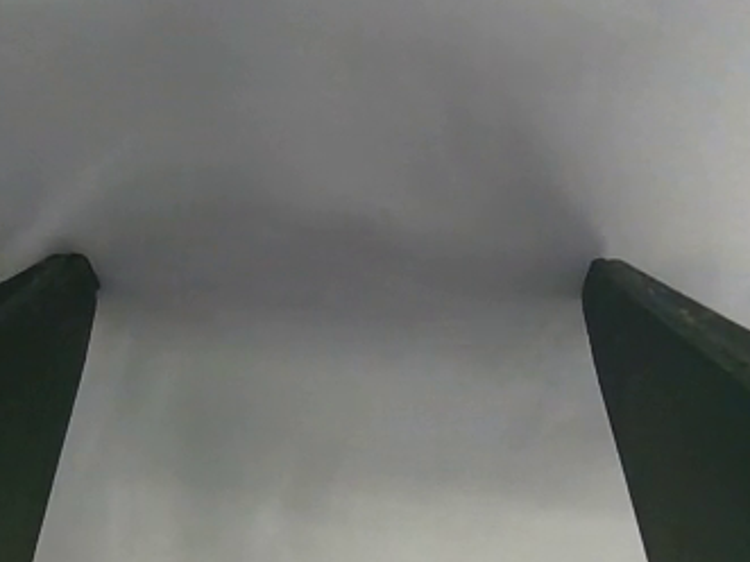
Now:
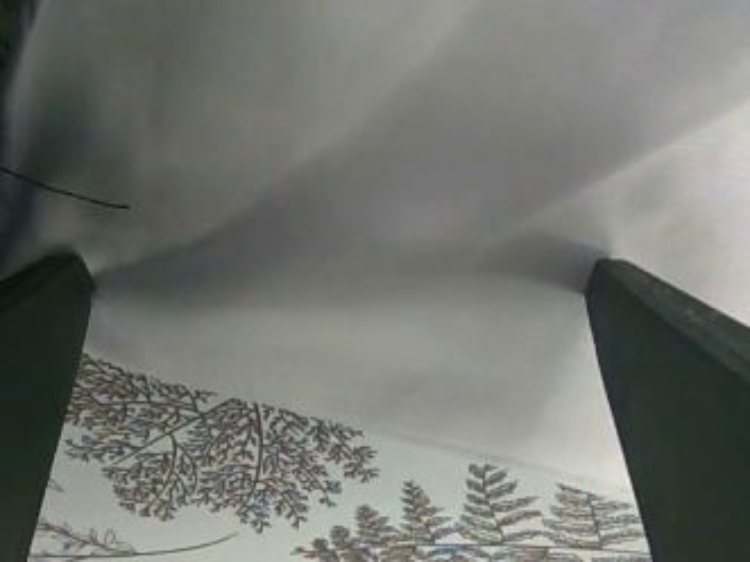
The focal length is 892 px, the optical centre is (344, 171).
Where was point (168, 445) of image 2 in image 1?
out of view
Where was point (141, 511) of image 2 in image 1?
out of view
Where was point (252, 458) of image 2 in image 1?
out of view
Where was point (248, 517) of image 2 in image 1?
out of view
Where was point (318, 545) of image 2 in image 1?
out of view
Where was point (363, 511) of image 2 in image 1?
out of view
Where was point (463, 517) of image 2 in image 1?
out of view
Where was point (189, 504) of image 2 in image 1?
out of view
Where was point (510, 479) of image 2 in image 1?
out of view
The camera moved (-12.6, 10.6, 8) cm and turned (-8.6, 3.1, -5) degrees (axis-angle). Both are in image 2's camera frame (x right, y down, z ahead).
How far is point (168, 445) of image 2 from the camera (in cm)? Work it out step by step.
Same point in image 1: out of view, so can't triangulate
Estimated depth ≈ 17.4 cm
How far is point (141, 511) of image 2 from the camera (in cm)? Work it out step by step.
Same point in image 1: out of view, so can't triangulate
Estimated depth ≈ 18.4 cm
